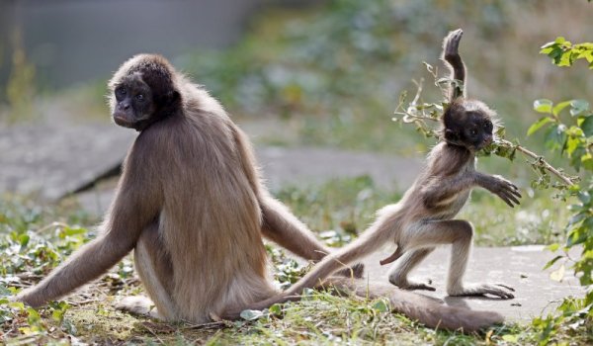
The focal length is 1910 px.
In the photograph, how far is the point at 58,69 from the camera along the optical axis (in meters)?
41.4

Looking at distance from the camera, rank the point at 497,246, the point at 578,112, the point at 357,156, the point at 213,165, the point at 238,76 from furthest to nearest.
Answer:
the point at 238,76 > the point at 357,156 > the point at 497,246 > the point at 213,165 > the point at 578,112

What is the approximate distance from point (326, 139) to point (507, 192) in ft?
53.8

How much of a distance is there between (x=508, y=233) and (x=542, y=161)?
493 centimetres

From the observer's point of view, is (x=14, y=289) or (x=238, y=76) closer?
(x=14, y=289)

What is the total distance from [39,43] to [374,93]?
12.4m

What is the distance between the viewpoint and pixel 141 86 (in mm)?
12352

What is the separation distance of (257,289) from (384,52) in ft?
73.9

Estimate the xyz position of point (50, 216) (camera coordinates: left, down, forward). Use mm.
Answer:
(2470, 442, 19172)

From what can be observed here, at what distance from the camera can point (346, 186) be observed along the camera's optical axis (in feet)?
69.9

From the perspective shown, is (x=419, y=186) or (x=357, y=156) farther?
(x=357, y=156)

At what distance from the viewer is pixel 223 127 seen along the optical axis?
41.7 feet

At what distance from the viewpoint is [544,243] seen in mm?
15906

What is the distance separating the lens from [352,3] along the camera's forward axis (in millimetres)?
37656

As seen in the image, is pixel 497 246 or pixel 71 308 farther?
pixel 497 246

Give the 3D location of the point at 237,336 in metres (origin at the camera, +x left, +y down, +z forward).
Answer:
(0.35, 0.97, 11.34)

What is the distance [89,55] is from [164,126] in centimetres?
3041

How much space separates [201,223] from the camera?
12062mm

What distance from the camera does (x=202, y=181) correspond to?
1209cm

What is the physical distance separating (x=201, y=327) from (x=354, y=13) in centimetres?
2513

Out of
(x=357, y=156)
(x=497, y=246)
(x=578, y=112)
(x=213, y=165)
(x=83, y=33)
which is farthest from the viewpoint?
(x=83, y=33)

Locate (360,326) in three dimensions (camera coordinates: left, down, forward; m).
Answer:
(-0.37, 0.89, 11.06)

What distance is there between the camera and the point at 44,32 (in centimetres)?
4353
